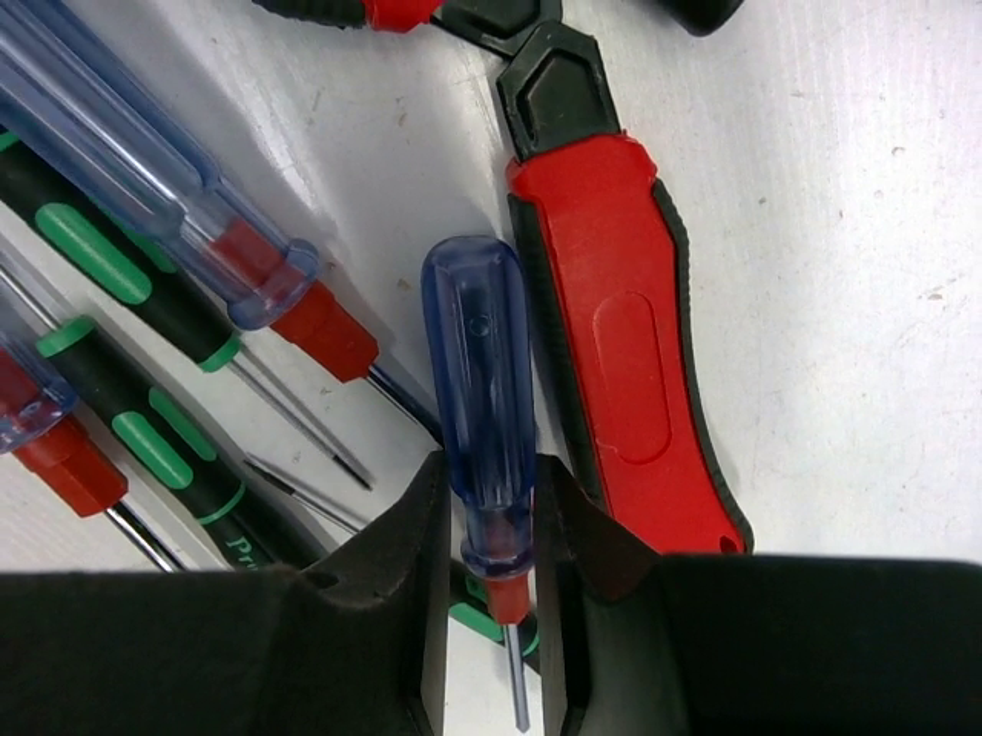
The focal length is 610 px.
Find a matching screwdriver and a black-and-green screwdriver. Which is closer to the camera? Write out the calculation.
Matching screwdriver: pixel (250, 529), depth ≈ 14.0 cm
Black-and-green screwdriver: pixel (125, 264), depth ≈ 10.6 cm
Depths: 10.6 < 14.0
Closer to the camera: black-and-green screwdriver
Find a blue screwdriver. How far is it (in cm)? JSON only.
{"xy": [476, 310], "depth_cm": 11.5}
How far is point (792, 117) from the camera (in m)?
0.122
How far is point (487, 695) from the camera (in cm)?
20.9
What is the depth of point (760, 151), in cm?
12.5
